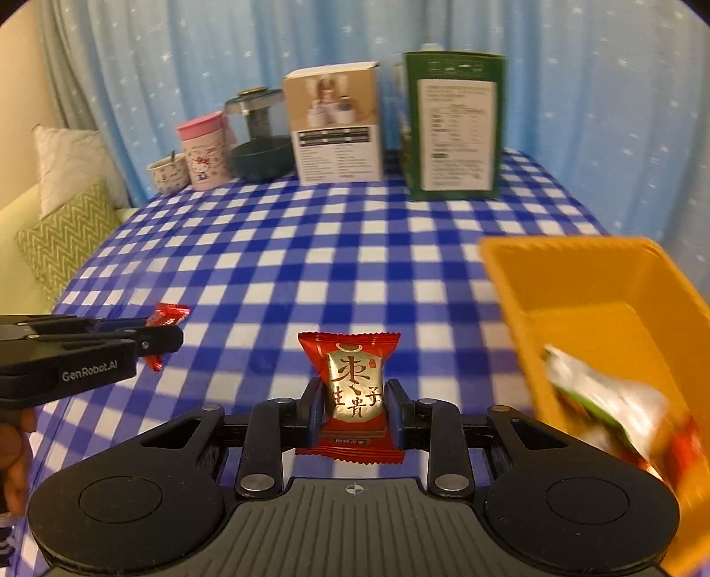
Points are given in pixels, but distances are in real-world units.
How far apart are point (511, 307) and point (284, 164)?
474 millimetres

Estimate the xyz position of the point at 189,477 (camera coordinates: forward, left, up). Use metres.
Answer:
(0.054, 0.033, -0.034)

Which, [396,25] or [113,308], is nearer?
[113,308]

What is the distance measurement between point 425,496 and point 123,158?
1.434 metres

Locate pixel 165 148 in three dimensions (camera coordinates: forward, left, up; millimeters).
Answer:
(937, 663, 560)

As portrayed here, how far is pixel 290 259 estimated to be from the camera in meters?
0.355

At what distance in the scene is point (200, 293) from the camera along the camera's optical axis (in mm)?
334

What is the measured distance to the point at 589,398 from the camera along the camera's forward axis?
0.176m

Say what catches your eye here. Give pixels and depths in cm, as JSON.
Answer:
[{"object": "yellow bin", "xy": [577, 284], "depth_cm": 25.0}, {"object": "red-and-gold jujube candy", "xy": [353, 391], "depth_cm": 12.6}, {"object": "checkered tabletop", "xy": [310, 248], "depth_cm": 36.4}]

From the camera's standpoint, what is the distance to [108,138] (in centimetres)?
90.3

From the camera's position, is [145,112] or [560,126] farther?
[145,112]

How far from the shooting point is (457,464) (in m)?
0.062

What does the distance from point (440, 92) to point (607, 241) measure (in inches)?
9.67

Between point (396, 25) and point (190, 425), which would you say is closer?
point (190, 425)

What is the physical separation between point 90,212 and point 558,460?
4.286 feet

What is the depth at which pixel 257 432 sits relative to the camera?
0.076 meters

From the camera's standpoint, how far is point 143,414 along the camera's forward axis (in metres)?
0.230

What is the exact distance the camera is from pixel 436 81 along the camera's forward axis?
0.310 meters
